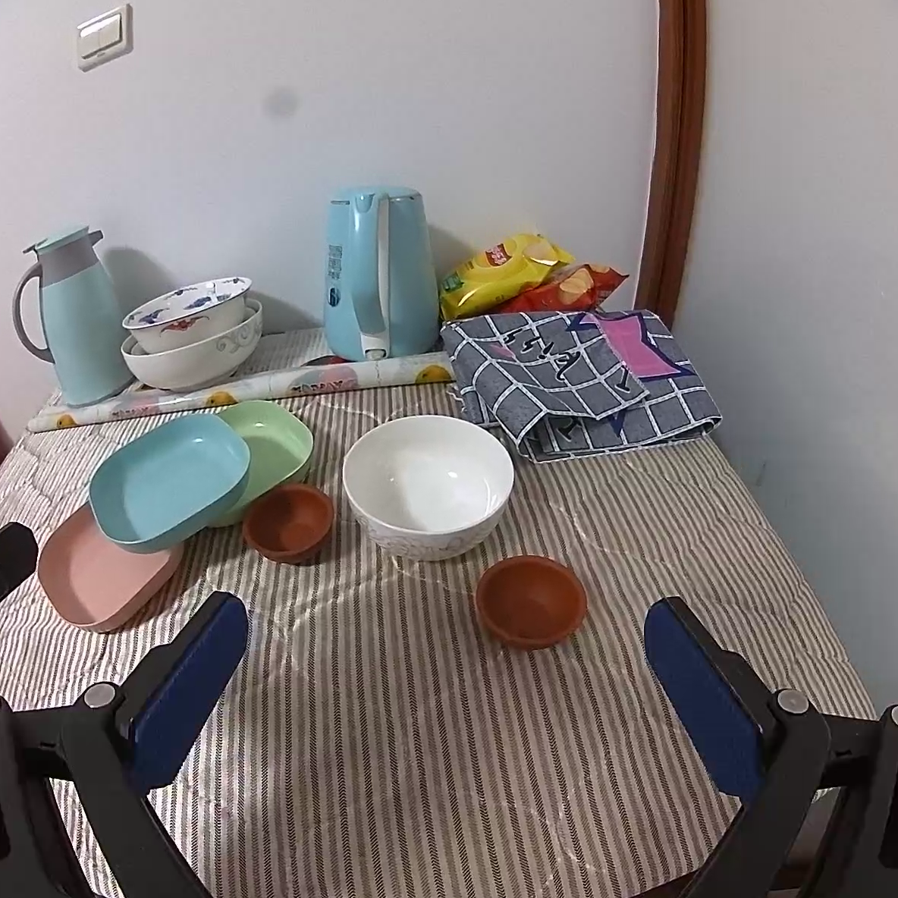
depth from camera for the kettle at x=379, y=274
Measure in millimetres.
432 mm
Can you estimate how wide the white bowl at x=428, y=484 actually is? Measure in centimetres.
11.9 cm
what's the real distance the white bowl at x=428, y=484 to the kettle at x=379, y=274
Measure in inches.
8.6 in
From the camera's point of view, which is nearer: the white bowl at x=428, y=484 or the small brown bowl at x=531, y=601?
The small brown bowl
